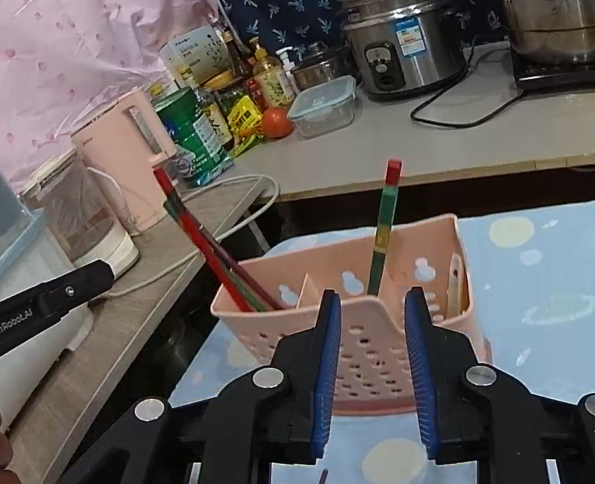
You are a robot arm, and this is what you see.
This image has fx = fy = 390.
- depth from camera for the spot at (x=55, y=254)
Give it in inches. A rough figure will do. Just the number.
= 19
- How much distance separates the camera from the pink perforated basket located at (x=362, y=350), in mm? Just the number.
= 260
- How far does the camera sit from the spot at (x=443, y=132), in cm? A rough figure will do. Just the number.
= 59
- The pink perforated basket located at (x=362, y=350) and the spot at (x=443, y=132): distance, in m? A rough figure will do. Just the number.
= 0.46
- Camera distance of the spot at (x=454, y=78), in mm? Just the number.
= 729
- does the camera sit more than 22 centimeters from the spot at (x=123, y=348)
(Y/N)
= Y
